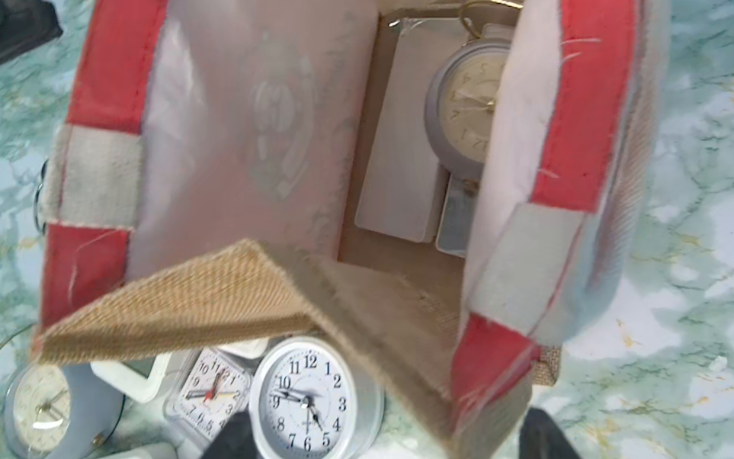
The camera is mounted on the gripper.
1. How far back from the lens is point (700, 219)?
approximately 33.4 cm
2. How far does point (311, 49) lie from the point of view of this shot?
approximately 32.8 cm
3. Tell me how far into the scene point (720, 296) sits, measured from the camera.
approximately 32.7 cm
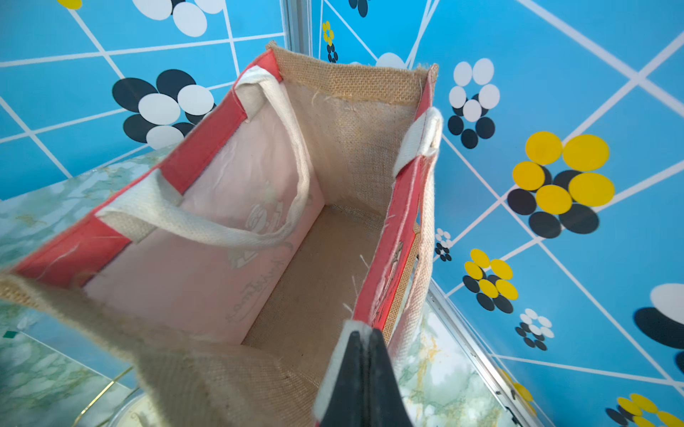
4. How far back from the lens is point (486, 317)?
approximately 35.7 cm
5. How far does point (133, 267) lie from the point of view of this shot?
approximately 16.1 cm
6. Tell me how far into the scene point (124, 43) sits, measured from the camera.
approximately 33.7 cm
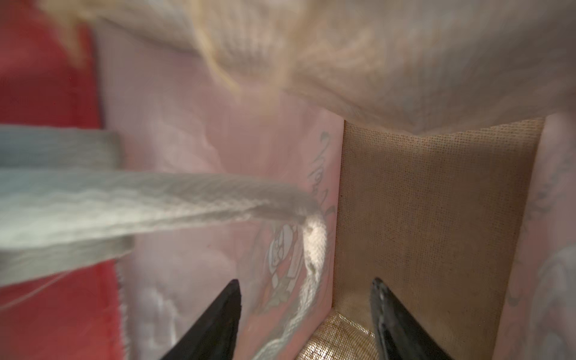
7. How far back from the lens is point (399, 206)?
approximately 21.0 cm
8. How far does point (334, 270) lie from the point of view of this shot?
approximately 25.5 cm
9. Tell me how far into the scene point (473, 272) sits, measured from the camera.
approximately 18.5 cm
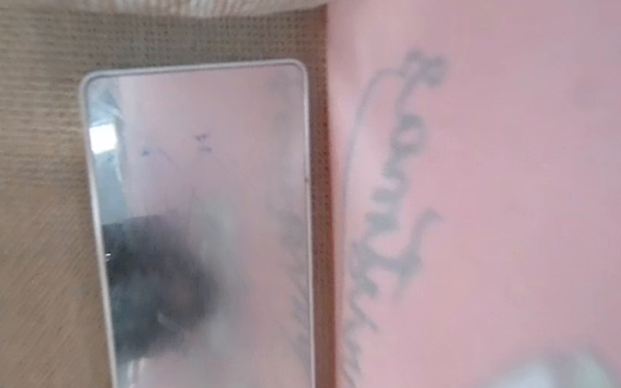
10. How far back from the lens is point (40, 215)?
approximately 14.1 cm
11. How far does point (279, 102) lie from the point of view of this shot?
approximately 16.5 cm
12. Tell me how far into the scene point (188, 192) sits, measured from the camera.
approximately 15.7 cm
